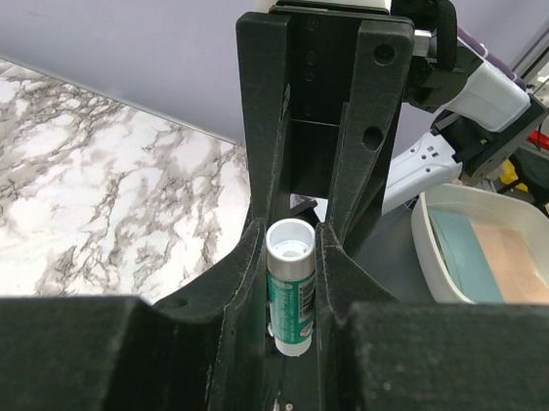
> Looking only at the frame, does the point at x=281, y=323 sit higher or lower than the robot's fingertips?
lower
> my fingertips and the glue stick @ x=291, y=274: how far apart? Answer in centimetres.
roughly 2.0 cm
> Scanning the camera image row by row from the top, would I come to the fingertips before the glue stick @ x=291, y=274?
yes
